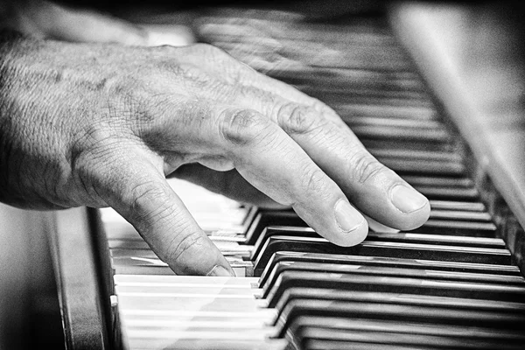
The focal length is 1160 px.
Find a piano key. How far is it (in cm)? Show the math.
Position in the image: (388, 262)
Edge pixels: (272, 259), (519, 269)
Size in pixels = √((519 − 272)² + (269 − 259)²) = 247 px
Real size ≈ 9.2 cm
Depth = focal length × real size ÷ size in pixels = 1160 × 9.2 ÷ 247 = 43.2 cm
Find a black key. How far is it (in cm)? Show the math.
Position in the image: (381, 251)
Edge pixels: (263, 248), (510, 255)
Size in pixels = √((510 − 263)² + (255 − 248)²) = 247 px
Real size ≈ 9.4 cm
Depth = focal length × real size ÷ size in pixels = 1160 × 9.4 ÷ 247 = 44.1 cm
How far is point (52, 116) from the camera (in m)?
0.471
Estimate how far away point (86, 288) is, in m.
0.416
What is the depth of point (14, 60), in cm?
50.1
